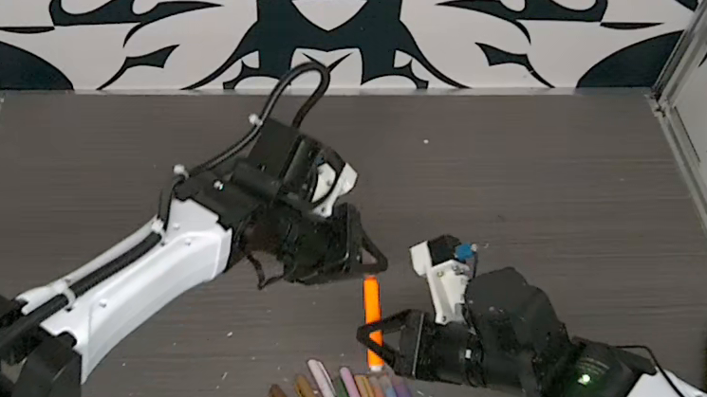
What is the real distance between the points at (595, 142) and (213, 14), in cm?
66.1
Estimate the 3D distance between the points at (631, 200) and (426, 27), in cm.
42.2
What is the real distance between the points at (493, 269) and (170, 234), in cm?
28.6
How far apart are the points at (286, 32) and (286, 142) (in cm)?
54.0
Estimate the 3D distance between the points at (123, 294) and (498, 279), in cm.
31.9
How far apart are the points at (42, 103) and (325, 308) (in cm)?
62.5
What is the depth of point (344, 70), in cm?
123.7
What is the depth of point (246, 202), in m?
0.62
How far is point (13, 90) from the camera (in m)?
1.27
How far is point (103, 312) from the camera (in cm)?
50.3
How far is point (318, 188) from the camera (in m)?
0.75
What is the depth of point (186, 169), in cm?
67.0
